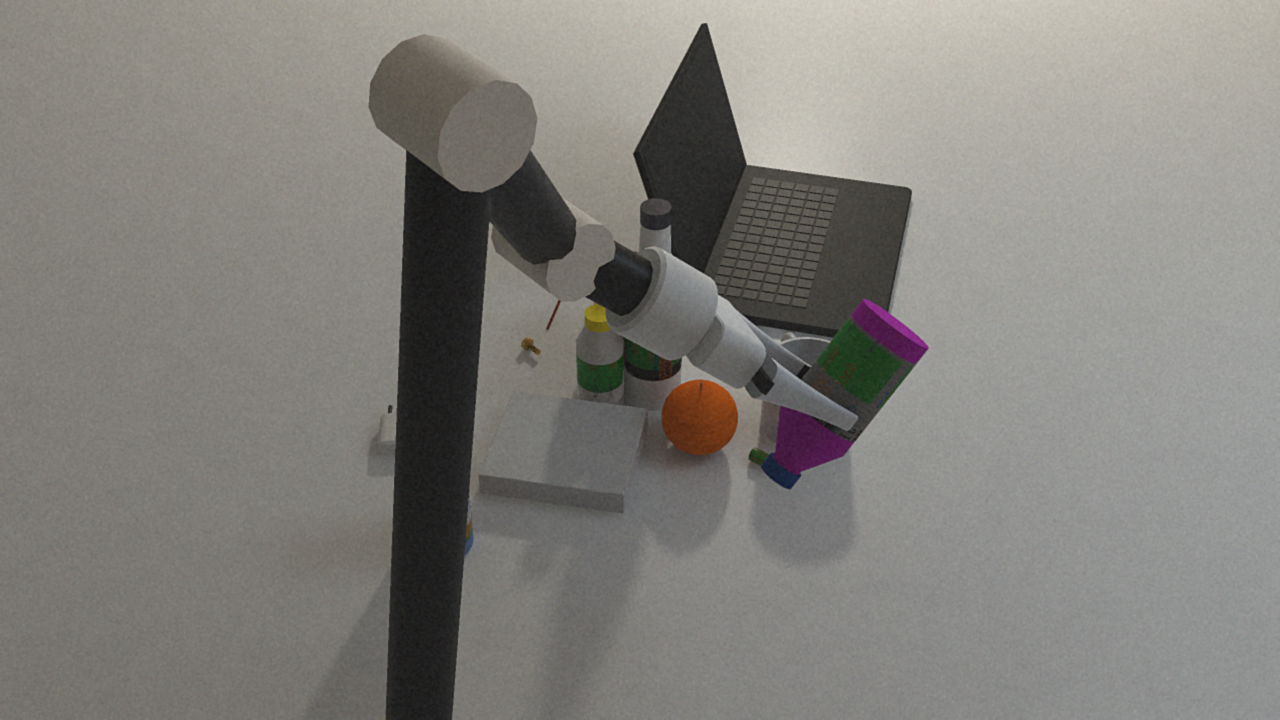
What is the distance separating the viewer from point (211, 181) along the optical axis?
177.3 centimetres

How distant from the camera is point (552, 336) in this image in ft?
4.997

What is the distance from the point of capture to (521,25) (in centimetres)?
214.6

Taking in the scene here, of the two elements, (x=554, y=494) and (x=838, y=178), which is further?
(x=838, y=178)

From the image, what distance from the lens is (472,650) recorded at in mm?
1177

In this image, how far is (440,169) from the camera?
0.653 meters

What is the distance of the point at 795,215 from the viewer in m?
1.700

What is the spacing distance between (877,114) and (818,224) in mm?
327

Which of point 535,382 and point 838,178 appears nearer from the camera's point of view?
point 535,382

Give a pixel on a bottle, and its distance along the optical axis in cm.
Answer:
(599,359), 136.9 cm

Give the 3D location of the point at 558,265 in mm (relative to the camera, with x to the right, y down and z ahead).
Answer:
(-53, -62, 896)

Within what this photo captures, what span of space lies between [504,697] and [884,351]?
42.8cm

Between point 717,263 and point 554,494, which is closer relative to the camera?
point 554,494

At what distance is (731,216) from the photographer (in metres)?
1.697

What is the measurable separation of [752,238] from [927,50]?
0.621 m

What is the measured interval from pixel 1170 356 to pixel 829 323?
14.75 inches

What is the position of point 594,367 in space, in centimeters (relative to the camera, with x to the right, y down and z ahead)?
(-4.6, 0.8, 137.6)

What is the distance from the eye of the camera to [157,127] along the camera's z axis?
188.3 cm
